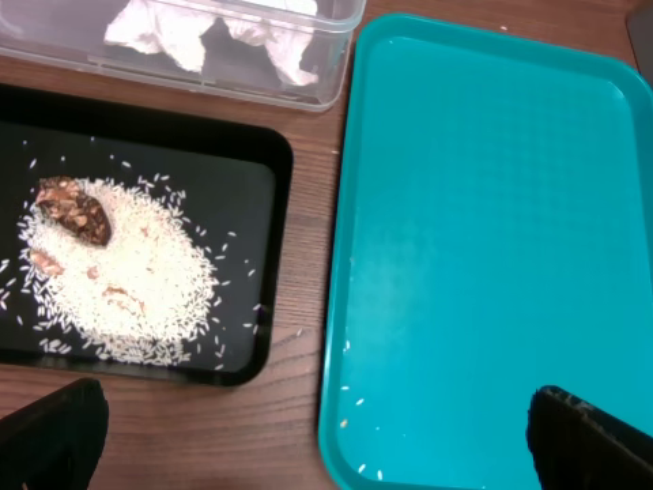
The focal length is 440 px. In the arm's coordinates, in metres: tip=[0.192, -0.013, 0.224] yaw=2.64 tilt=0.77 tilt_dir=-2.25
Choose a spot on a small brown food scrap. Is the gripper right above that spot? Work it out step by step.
Small brown food scrap: at (68, 206)
Going straight down, the gripper lands at: (263, 386)
Error right in the image ≈ -0.141 m
Error up in the image ≈ 0.118 m
Image right, in the arm's axes = (cos(yaw), sin(yaw)) = (cos(2.64), sin(2.64)) = (-0.877, 0.481)
Image up, in the arm's axes = (-sin(yaw), cos(yaw)) = (-0.481, -0.877)
Move = error right · image right + error up · image up = -0.141 · (-0.877, 0.481) + 0.118 · (-0.481, -0.877) = (0.067, -0.171) m
Target = tip + move = (0.192, -0.013) + (0.067, -0.171) = (0.259, -0.184) m
Length of the move = √(0.067² + (-0.171)²) = 0.184 m
Lined up (within 0.02 m)? 0.184 ≥ 0.02, so no
